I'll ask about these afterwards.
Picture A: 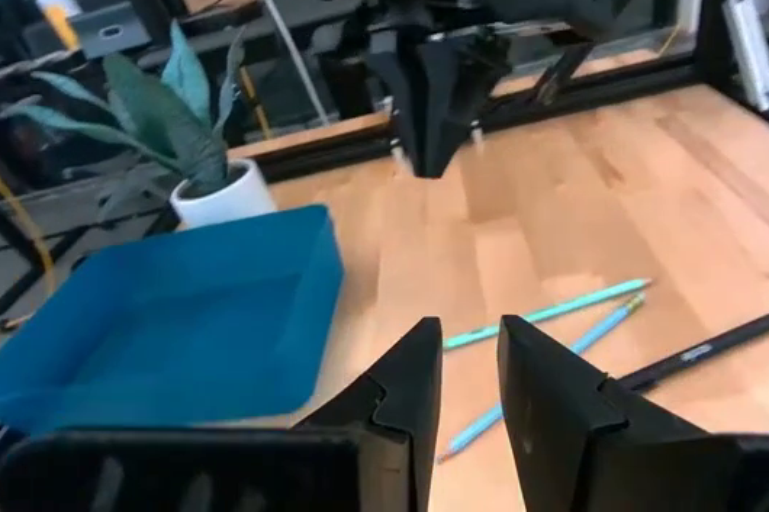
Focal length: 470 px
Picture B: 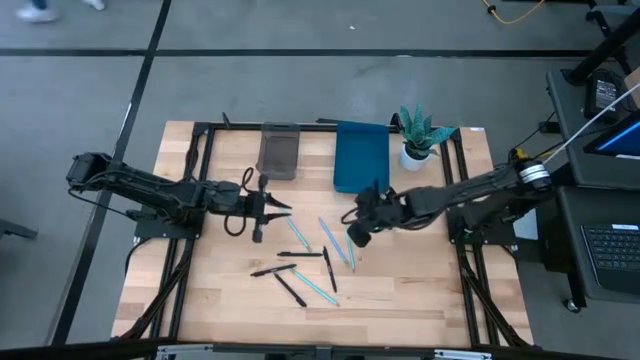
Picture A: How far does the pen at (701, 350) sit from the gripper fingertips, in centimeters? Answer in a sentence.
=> The straight-line distance between the gripper tips and the pen at (701, 350) is 24.6 cm.
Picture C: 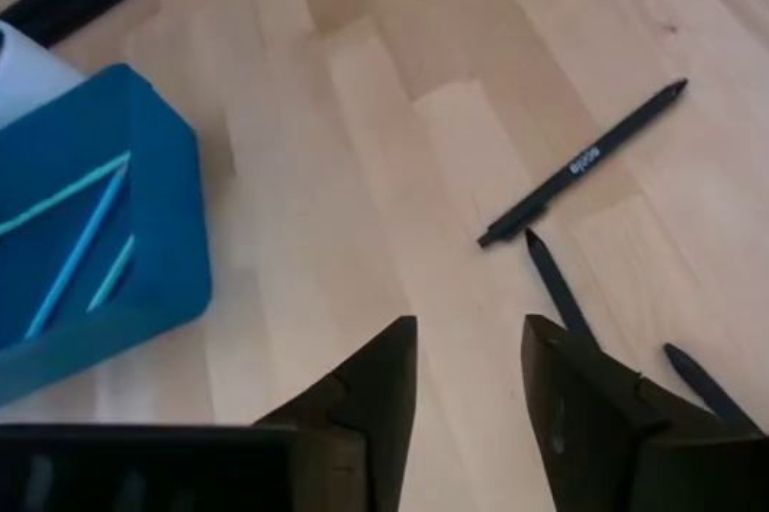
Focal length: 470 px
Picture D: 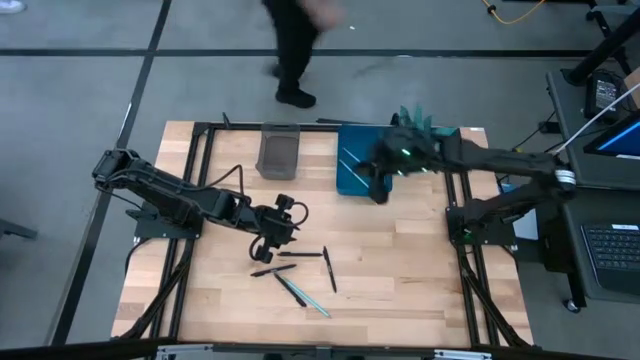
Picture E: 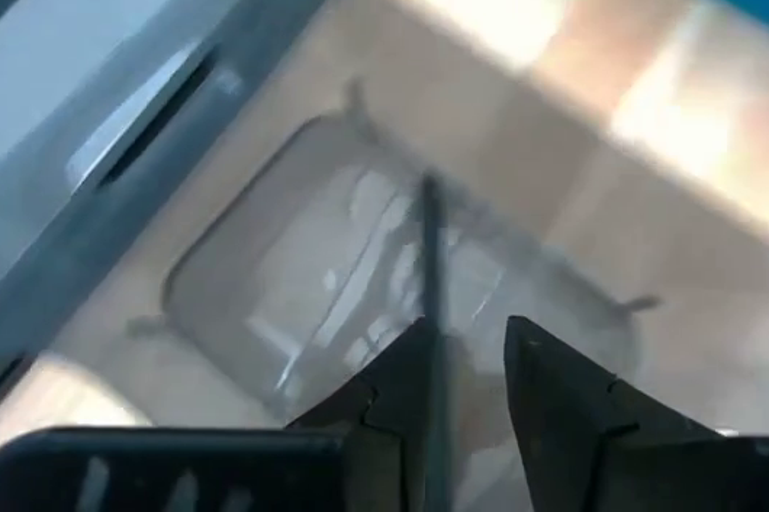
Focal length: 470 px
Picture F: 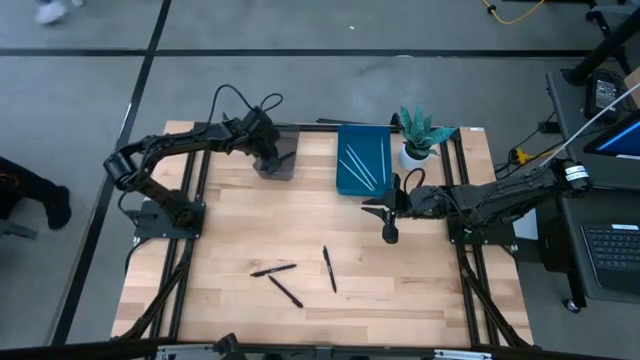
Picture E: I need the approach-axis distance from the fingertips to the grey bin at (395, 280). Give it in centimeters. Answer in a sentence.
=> Ignoring sideways offset, the grey bin at (395, 280) is ahead of the fingertips along the tool axis by 8.0 cm.
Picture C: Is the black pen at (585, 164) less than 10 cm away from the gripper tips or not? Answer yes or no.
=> no
